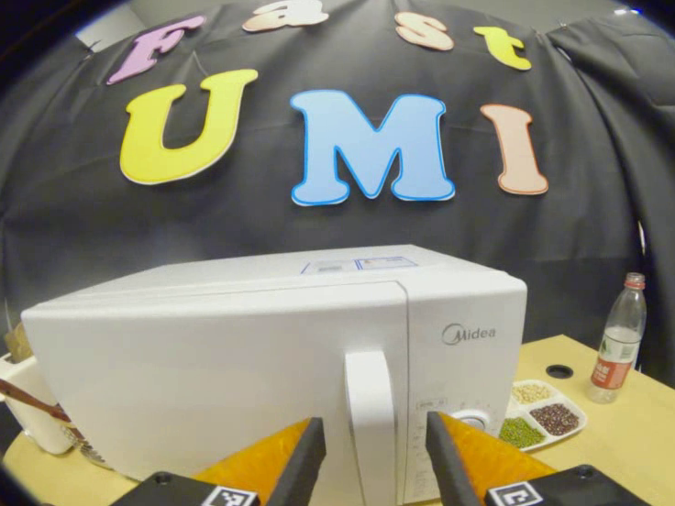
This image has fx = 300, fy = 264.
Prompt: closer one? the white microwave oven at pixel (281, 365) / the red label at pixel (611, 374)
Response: The white microwave oven

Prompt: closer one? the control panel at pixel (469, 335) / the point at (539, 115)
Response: The control panel at pixel (469, 335)

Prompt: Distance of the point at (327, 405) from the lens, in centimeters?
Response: 14.9 centimeters

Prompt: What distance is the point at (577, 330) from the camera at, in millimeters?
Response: 604 millimeters

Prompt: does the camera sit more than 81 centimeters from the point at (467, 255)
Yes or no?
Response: No

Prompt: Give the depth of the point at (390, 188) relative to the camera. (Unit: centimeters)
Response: 63.1 centimeters

